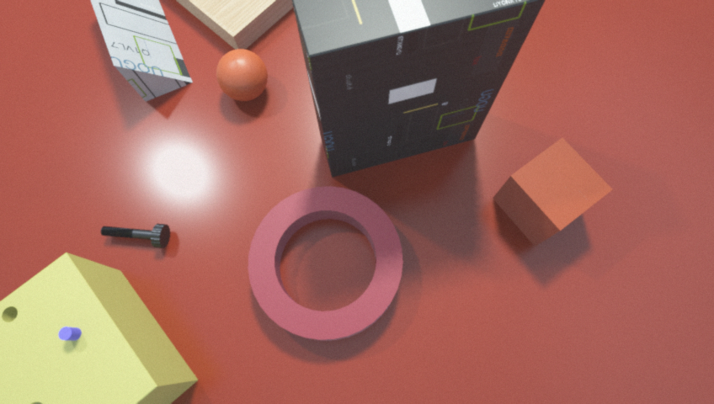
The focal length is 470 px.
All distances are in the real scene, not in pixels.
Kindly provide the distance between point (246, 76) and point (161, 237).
14.6 centimeters
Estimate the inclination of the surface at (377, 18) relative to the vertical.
90°
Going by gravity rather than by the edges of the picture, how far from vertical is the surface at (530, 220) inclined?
0°
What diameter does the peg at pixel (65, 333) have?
0.8 centimeters
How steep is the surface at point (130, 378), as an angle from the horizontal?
0°
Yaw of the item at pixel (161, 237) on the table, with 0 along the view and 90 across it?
81°
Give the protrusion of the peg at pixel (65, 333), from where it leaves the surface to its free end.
1.0 centimeters
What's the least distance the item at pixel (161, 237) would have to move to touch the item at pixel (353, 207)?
7.3 centimeters
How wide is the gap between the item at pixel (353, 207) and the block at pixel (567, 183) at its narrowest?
8.8 centimeters
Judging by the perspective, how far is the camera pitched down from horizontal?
72°
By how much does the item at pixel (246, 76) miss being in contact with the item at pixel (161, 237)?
11.9 centimeters
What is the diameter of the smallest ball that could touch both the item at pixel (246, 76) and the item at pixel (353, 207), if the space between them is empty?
9.8 centimeters
